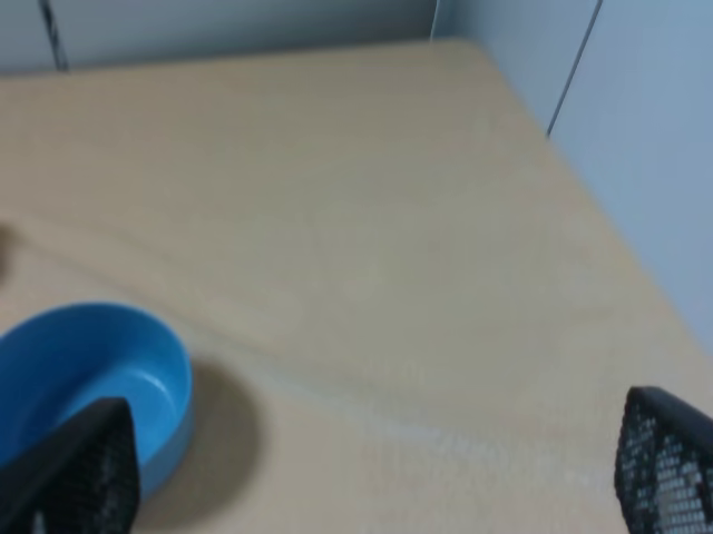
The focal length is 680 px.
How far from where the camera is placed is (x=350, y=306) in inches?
18.31

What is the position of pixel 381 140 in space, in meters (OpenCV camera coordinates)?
(0.019, -0.109, 0.580)

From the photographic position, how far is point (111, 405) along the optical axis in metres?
0.111

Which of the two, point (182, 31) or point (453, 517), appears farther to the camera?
point (182, 31)

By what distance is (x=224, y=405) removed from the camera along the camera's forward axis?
411 millimetres

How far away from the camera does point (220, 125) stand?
57.7cm

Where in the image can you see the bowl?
(84, 384)

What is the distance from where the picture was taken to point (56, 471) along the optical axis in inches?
3.59

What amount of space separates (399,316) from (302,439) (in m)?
0.111

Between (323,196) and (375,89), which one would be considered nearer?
(323,196)

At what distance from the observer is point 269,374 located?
42.6 centimetres

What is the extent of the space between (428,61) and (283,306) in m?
0.326

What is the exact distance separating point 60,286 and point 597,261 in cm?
38.1

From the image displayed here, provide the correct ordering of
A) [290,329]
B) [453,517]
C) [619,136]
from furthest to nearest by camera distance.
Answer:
[619,136]
[290,329]
[453,517]

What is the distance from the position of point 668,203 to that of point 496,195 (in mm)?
128

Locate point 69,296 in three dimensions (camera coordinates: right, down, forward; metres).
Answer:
(-0.191, 0.019, 0.453)

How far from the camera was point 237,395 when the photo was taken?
416 mm

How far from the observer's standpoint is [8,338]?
362mm
